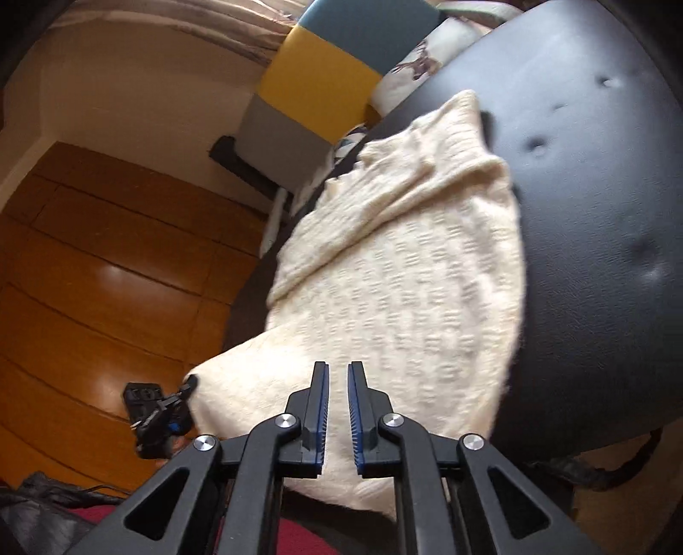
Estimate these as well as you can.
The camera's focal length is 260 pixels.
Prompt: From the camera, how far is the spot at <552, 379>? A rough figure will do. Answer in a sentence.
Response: In this image, the depth of the spot at <552, 379> is roughly 11 cm.

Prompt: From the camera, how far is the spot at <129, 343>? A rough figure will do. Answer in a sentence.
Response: In this image, the depth of the spot at <129, 343> is roughly 103 cm.

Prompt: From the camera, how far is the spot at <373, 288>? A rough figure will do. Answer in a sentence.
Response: In this image, the depth of the spot at <373, 288> is roughly 27 cm.

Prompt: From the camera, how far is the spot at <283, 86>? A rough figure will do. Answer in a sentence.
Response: In this image, the depth of the spot at <283, 86> is roughly 80 cm.

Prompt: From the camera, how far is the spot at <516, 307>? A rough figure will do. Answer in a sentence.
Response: In this image, the depth of the spot at <516, 307> is roughly 14 cm.

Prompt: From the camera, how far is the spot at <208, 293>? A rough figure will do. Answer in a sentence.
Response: In this image, the depth of the spot at <208, 293> is roughly 141 cm.

